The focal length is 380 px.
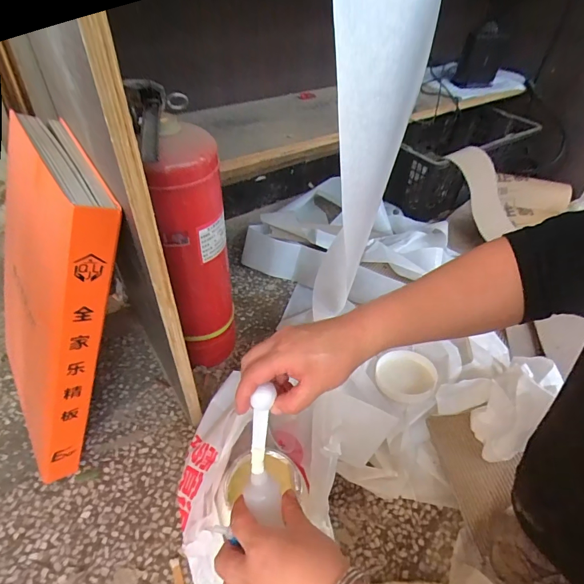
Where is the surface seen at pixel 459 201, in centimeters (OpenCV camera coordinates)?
(50.0, -27.1, 112.2)

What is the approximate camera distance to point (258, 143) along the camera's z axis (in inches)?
28.55

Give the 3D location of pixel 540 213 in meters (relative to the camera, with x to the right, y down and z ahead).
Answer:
(0.670, -0.212, 1.010)

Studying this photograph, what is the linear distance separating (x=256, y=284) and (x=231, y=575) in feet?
1.904

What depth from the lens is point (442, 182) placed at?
991 mm

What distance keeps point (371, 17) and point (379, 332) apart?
0.830 feet

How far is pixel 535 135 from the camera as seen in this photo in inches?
44.64

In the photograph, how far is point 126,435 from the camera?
1.937ft

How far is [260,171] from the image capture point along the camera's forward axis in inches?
37.65

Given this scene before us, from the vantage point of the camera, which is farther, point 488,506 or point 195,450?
point 488,506

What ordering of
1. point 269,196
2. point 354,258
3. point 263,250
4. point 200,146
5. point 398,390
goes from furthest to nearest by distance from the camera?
point 269,196 → point 263,250 → point 398,390 → point 354,258 → point 200,146

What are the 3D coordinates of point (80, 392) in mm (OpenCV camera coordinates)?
(-262, 125, 465)

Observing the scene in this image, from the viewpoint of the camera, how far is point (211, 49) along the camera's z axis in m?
0.828

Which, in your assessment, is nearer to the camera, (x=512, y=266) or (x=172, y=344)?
(x=512, y=266)

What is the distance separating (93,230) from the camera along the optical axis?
35.8cm

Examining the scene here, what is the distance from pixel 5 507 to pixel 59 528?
0.287 ft

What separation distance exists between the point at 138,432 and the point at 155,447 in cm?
4.2

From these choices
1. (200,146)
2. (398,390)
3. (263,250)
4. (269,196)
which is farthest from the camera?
(269,196)

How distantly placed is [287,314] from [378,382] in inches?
9.91

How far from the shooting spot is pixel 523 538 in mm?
468

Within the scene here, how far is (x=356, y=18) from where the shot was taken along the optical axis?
278 mm

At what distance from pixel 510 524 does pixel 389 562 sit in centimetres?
16.5

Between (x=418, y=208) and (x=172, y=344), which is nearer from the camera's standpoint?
(x=172, y=344)
